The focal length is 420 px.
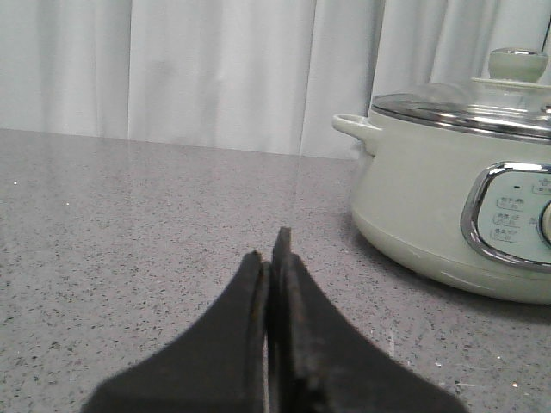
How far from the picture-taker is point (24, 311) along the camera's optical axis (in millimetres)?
272

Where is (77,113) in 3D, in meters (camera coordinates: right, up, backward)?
(-0.351, 0.132, -0.752)

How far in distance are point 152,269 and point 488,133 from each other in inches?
10.61

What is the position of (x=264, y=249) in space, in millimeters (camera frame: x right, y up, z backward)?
(-11, -57, -392)

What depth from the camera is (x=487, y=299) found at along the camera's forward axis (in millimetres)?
339

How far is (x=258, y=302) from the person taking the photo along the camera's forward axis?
0.097 meters

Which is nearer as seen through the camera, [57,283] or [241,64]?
[57,283]

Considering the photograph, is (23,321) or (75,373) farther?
(23,321)

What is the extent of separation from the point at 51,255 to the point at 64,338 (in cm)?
11.6

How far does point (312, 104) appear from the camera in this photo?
75.4 cm

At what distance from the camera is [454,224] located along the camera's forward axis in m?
0.312

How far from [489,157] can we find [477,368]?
138 mm

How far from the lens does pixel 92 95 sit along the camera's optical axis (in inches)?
29.22

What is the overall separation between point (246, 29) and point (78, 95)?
12.35 inches

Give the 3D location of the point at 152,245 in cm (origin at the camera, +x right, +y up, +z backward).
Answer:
(-11.0, -5.2, -37.7)

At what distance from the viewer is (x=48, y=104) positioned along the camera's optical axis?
2.445ft

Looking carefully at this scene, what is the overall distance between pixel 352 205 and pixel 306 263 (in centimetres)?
8.2

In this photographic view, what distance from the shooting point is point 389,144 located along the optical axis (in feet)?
1.157

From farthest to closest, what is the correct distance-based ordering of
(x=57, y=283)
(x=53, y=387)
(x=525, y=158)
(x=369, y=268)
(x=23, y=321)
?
1. (x=369, y=268)
2. (x=57, y=283)
3. (x=525, y=158)
4. (x=23, y=321)
5. (x=53, y=387)

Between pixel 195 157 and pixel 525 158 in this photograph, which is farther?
pixel 195 157

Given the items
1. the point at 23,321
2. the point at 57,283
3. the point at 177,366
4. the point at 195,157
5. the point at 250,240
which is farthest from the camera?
the point at 195,157

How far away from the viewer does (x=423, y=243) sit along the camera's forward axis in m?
0.329

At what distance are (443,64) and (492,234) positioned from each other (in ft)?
1.724
